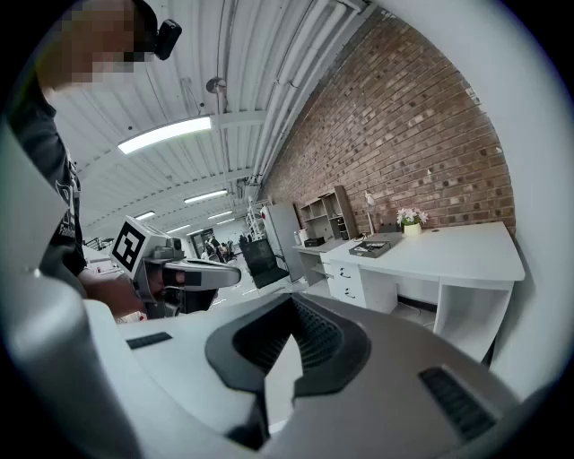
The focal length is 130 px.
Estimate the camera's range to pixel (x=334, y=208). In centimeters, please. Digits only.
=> 166
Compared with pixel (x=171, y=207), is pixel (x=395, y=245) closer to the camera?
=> yep
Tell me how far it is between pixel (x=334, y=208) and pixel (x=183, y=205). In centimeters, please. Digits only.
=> 463
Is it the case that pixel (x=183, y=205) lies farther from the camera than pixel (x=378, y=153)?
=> yep
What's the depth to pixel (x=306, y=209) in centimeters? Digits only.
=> 215
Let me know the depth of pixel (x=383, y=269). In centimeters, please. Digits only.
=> 61
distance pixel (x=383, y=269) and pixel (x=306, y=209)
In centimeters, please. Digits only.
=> 165
